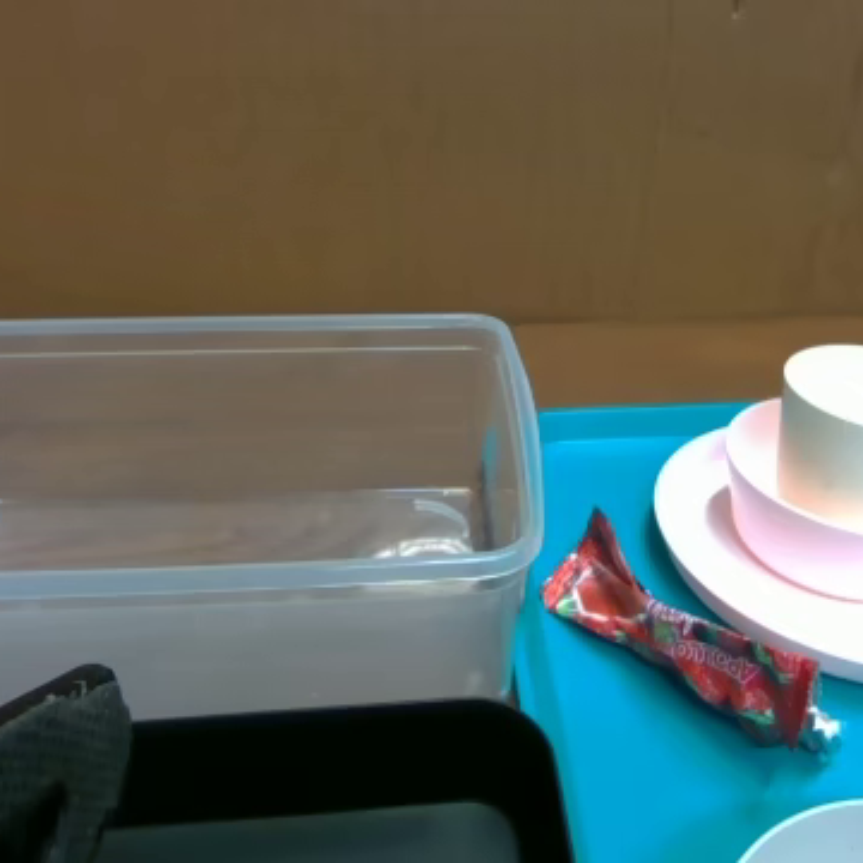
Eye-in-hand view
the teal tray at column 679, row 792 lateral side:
right
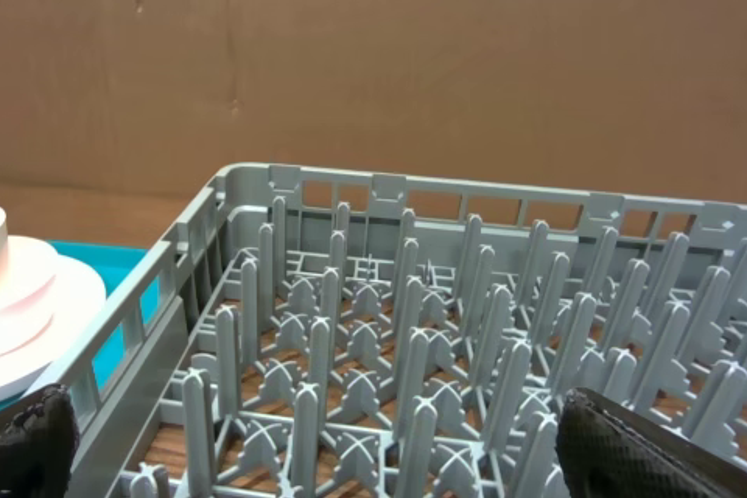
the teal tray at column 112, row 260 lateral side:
left
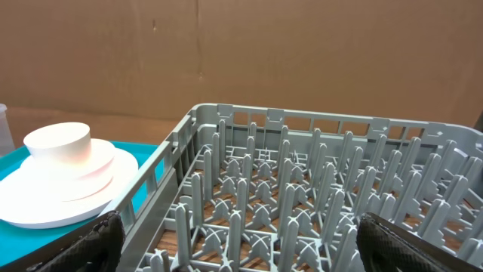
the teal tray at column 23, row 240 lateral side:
left
